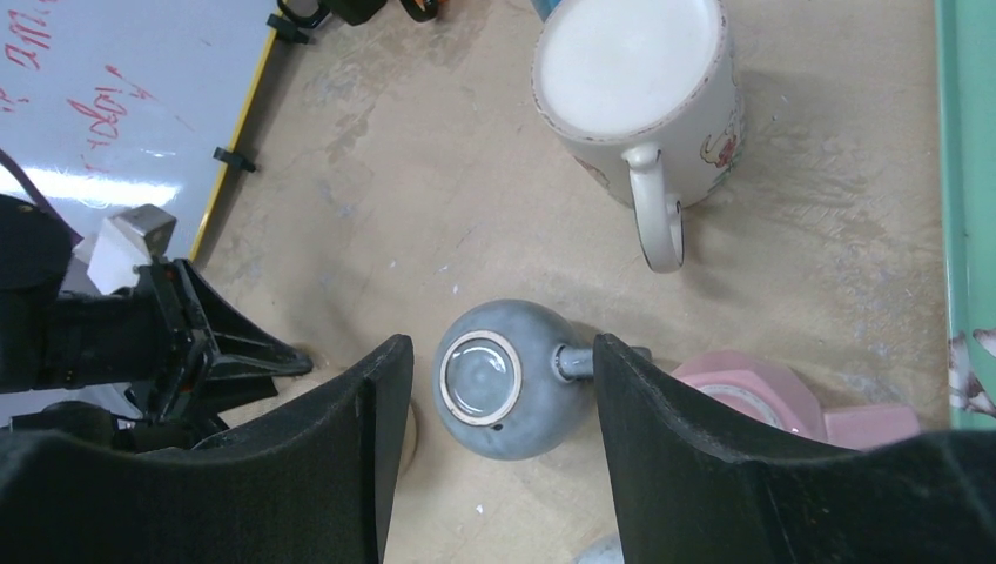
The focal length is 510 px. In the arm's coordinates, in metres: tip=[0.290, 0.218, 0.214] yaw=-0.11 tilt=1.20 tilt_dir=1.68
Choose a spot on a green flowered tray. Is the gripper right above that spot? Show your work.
Green flowered tray: pixel (966, 28)
Spot straight below the gripper: (662, 381)
Offset right in the image ≈ 0.177 m
Offset up in the image ≈ 0.180 m
Image right, in the arm's axes = (cos(yaw), sin(yaw)) = (cos(-0.11), sin(-0.11)) = (0.994, -0.110)
Image up, in the arm's axes = (-sin(yaw), cos(yaw)) = (0.110, 0.994)
Move = offset right × image right + offset up × image up = 0.177 × (0.994, -0.110) + 0.180 × (0.110, 0.994) = (0.196, 0.159) m
New position = tip + move = (0.290, 0.218) + (0.196, 0.159) = (0.486, 0.377) m
Distance to move = √(0.196² + 0.159²) = 0.252 m
Lined up (within 0.02 m)? 0.252 ≥ 0.02, so no
